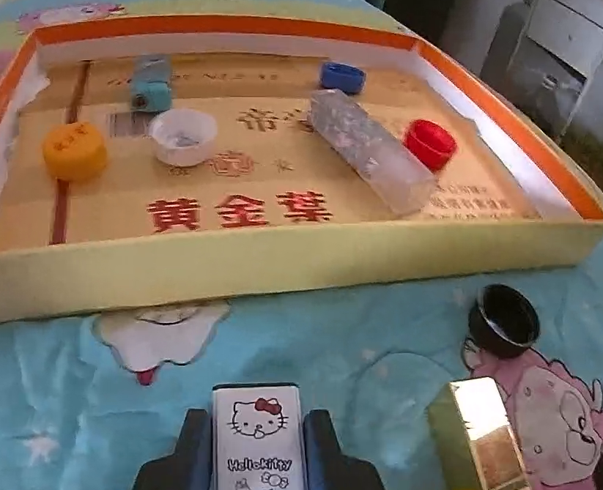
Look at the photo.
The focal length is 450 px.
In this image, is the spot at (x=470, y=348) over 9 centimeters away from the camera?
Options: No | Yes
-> Yes
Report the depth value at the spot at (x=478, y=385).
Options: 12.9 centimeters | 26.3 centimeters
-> 12.9 centimeters
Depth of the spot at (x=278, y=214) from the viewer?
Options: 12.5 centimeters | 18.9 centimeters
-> 18.9 centimeters
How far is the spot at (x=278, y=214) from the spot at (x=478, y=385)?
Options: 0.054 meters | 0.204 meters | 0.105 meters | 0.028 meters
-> 0.105 meters
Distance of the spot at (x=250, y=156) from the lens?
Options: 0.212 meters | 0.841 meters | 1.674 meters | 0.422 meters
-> 0.212 meters
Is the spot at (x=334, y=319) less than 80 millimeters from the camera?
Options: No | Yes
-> No
